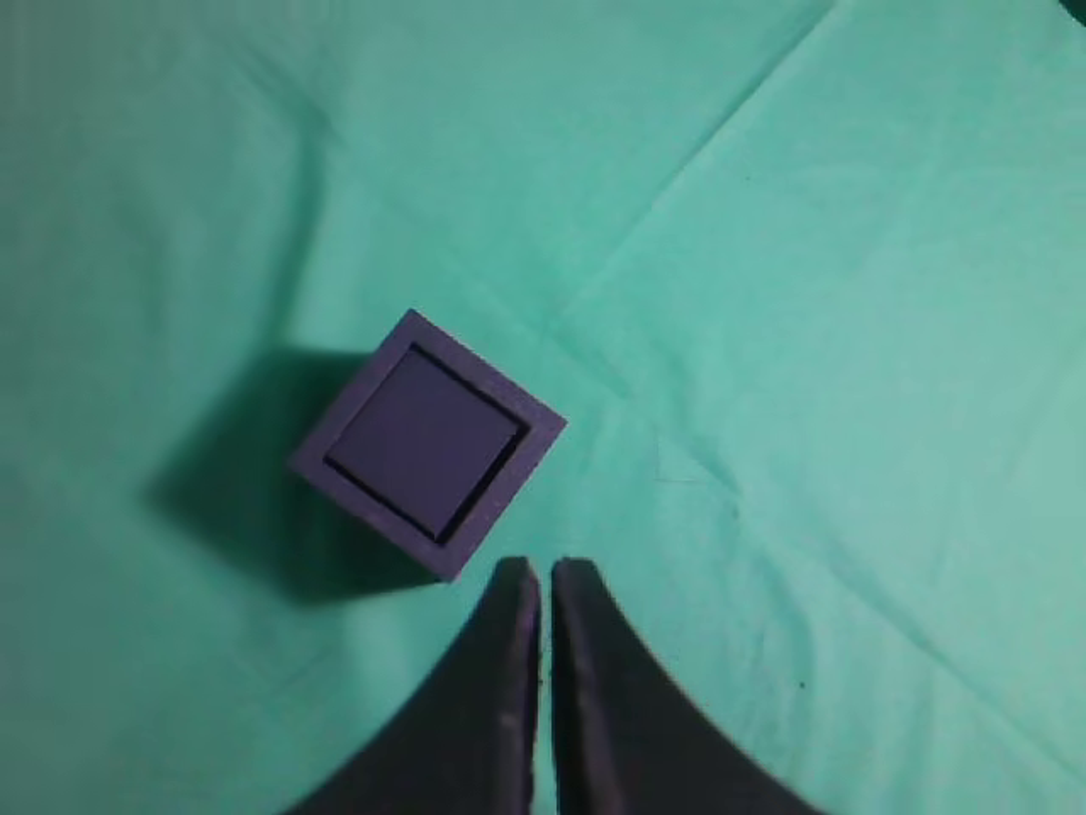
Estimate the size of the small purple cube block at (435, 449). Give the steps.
Real size: about 8.1 cm
Edges: (348, 385), (508, 503)
Size in the image = sqrt((508 - 348)^2 + (503 - 385)^2) = 199 px
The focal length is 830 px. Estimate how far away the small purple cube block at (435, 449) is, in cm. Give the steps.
Depth = focal length * real size / size in the image = 830 * 8.1 / 199 = 33.8 cm
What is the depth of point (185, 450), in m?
0.404
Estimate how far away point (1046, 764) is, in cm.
41.0
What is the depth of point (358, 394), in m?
0.339
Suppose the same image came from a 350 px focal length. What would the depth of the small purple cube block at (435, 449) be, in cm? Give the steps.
Depth = focal length * real size / size in the image = 350 * 8.1 / 199 = 14.2 cm
